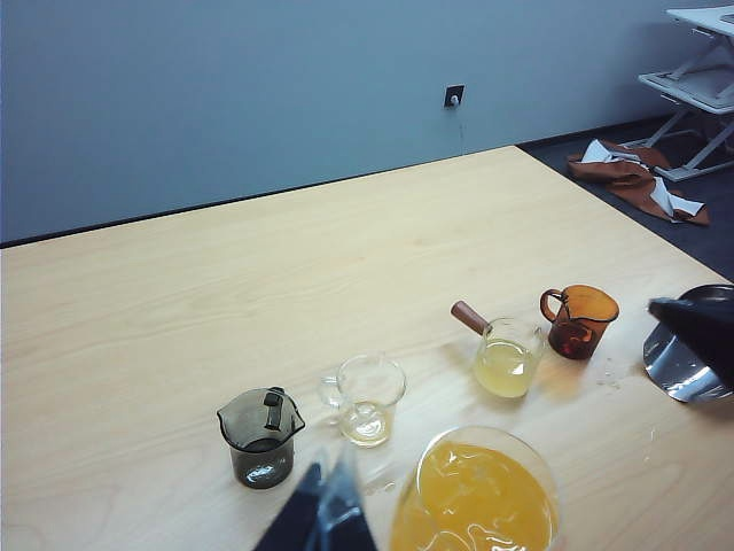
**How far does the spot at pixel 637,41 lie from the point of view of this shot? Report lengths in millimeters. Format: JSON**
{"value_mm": 2696}

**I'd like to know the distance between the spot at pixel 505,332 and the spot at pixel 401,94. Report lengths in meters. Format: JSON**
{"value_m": 1.824}

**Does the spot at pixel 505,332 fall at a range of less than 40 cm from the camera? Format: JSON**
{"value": false}

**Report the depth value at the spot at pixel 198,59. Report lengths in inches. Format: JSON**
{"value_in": 66.1}

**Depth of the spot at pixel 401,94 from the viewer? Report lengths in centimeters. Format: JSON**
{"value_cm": 219.9}

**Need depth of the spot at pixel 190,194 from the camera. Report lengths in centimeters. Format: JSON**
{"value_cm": 197.5}

